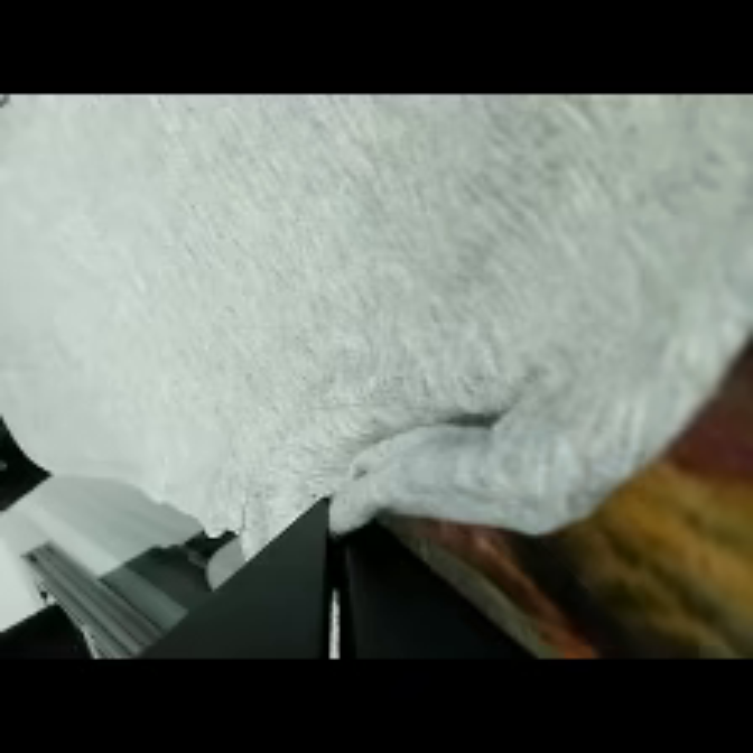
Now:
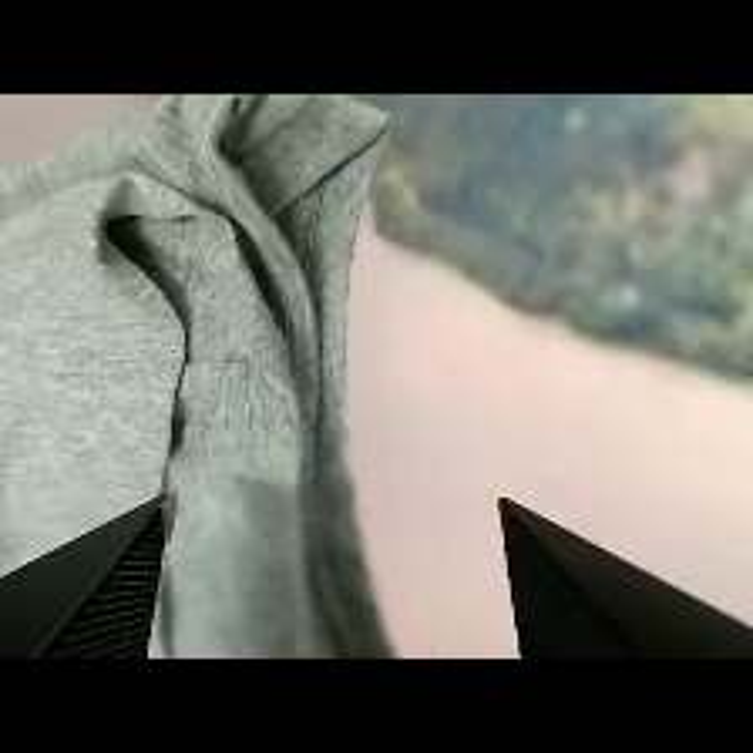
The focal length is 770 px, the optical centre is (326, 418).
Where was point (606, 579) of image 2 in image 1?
on the gripper
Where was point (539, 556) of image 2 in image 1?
on the gripper
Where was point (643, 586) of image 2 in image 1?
on the gripper
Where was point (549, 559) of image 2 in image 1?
on the gripper
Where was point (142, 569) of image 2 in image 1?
on the gripper
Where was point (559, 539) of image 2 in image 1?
on the gripper
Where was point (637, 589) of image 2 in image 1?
on the gripper
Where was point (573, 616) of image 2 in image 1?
on the gripper
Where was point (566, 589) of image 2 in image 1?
on the gripper
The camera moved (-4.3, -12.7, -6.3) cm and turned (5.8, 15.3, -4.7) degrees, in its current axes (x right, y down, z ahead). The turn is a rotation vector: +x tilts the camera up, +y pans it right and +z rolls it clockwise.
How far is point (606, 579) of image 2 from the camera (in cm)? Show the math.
Match in image 1: it moves with the camera, so can't triangulate
Depth ≈ 12.6 cm
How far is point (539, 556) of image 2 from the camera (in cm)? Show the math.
Match in image 1: it moves with the camera, so can't triangulate
Depth ≈ 14.5 cm
